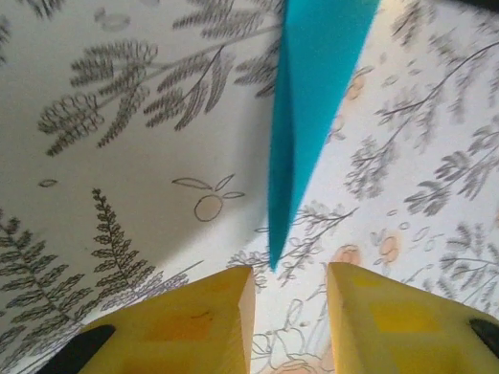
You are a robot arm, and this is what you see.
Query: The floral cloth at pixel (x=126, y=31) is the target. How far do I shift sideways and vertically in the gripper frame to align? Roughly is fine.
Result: 0.04 m left; 0.06 m up
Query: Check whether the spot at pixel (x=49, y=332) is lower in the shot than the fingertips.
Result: yes
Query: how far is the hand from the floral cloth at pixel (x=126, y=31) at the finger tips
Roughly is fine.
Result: 0.07 m
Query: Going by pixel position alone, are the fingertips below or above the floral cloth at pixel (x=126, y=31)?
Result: below
